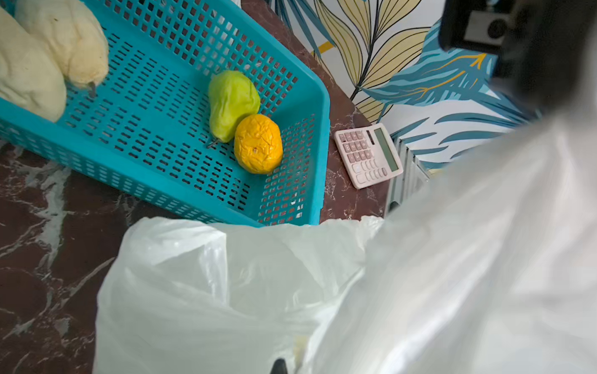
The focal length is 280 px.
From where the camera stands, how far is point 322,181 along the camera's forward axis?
34.8cm

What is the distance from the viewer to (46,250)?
0.807ft

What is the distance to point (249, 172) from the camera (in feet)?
1.347

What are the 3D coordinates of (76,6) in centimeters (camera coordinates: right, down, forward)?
(-20.9, -15.8, 27.9)

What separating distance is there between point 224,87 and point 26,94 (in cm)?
19.3

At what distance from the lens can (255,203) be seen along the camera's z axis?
0.388 m

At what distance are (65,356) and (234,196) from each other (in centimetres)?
22.3

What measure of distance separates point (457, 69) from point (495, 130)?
175 mm

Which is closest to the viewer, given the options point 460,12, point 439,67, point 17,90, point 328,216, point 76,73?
point 460,12

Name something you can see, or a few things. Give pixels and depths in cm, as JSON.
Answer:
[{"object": "teal basket", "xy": [314, 140], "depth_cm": 38.5}, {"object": "green pear", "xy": [233, 103], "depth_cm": 37.5}, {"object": "orange pear", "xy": [258, 144], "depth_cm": 37.4}]

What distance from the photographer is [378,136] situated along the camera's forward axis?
63.7 cm

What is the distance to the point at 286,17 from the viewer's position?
2.203 ft

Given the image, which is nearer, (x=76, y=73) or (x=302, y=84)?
(x=76, y=73)

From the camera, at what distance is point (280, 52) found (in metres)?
0.398

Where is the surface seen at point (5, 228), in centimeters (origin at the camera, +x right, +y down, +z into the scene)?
(-24.6, 3.3, 23.6)

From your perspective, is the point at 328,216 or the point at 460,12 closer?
the point at 460,12

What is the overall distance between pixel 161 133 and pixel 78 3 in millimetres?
131

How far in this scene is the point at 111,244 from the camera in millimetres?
277
